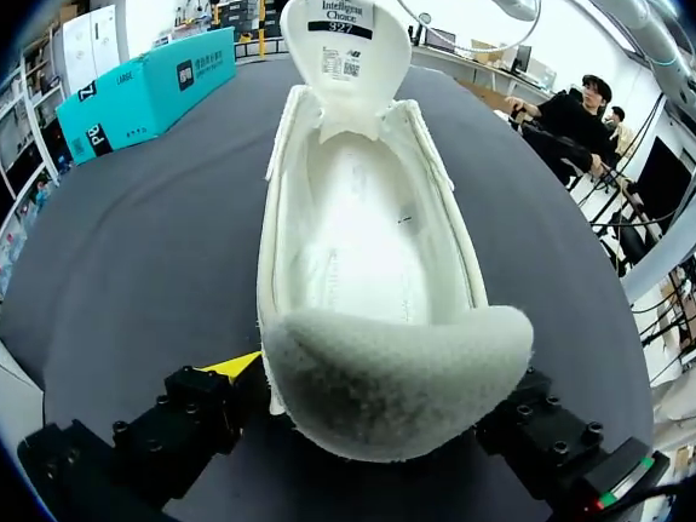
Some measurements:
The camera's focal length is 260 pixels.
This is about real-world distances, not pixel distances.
Prompt: What distance separates the spot at pixel (216, 311) from the spot at pixel (569, 257)?
Response: 34.3 cm.

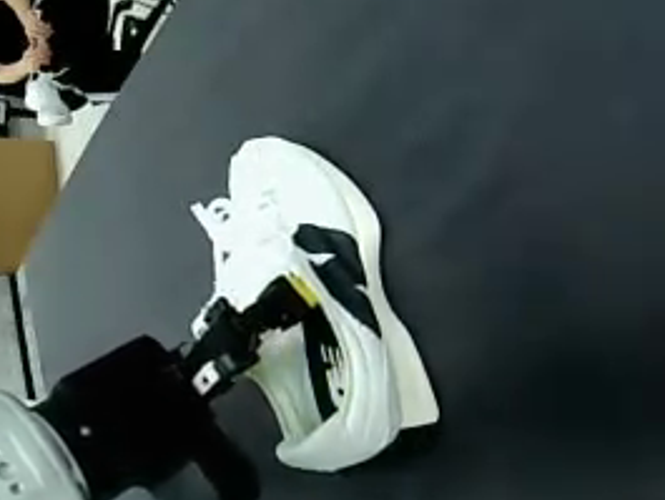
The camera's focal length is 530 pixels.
Prompt: What distance separates the shoe at (332, 305) from the spot at pixel (119, 23)?
Response: 211.5 cm.

